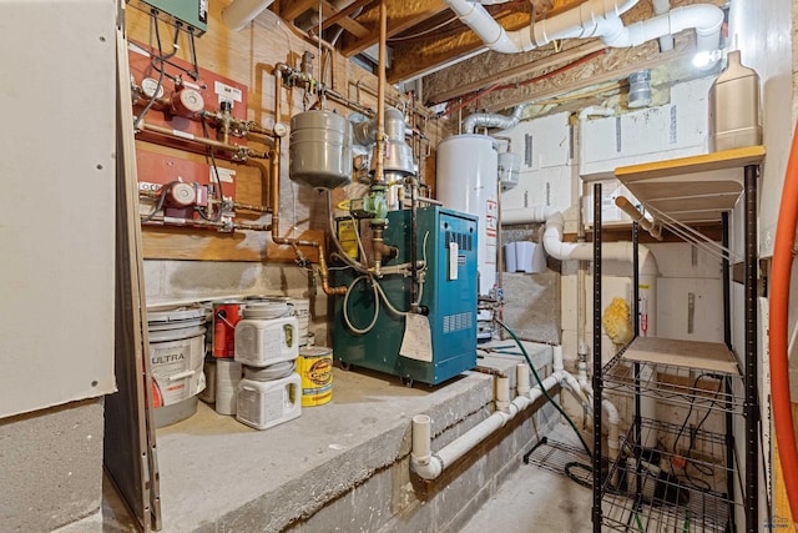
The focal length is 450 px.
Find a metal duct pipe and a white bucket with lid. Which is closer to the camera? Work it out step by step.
Metal duct pipe: pixel (493, 120), depth ≈ 291.1 cm
White bucket with lid: pixel (176, 362), depth ≈ 145.5 cm
Compare the depths: 145.5 < 291.1
Answer: white bucket with lid
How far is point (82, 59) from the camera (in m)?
0.981
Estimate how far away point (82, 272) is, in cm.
98.5
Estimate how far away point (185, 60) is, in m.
1.781
